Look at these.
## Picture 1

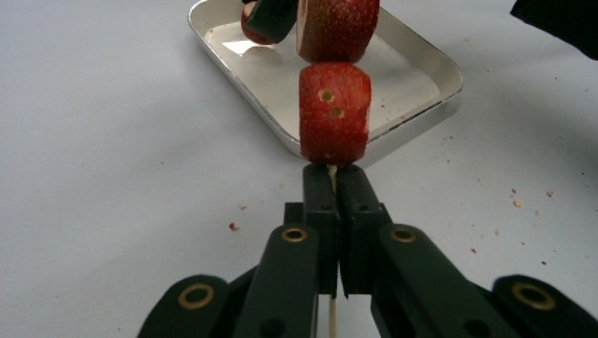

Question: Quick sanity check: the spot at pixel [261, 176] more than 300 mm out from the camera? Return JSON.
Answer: {"result": false}

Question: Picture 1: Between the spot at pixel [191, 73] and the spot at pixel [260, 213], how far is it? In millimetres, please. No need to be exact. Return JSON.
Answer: {"result_mm": 104}

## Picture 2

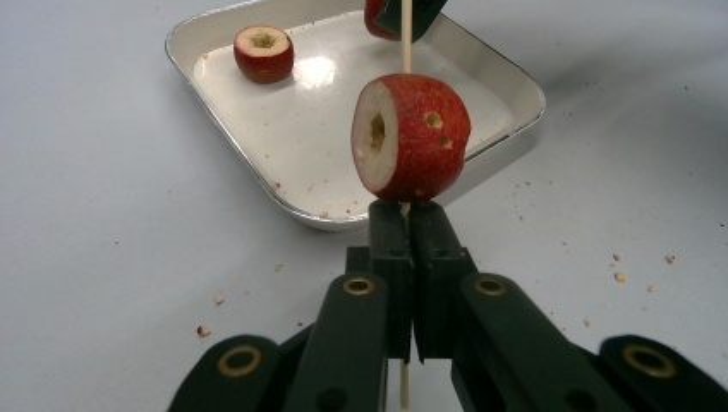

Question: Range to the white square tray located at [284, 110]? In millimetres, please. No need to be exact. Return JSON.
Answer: {"result_mm": 181}

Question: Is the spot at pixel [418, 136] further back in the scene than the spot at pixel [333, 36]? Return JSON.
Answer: {"result": false}

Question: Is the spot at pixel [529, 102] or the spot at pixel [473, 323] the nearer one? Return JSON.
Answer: {"result": "spot at pixel [473, 323]"}

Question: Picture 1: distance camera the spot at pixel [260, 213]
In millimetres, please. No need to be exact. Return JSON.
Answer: {"result_mm": 143}

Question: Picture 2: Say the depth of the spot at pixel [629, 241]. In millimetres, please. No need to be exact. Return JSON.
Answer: {"result_mm": 163}

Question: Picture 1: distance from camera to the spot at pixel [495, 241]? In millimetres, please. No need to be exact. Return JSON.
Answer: {"result_mm": 158}

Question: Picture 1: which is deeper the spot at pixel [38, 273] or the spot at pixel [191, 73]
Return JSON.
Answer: {"result": "spot at pixel [191, 73]"}

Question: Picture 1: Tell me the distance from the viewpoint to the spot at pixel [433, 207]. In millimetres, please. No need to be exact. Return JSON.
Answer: {"result_mm": 163}

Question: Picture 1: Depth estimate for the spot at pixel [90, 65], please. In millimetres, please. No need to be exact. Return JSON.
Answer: {"result_mm": 177}

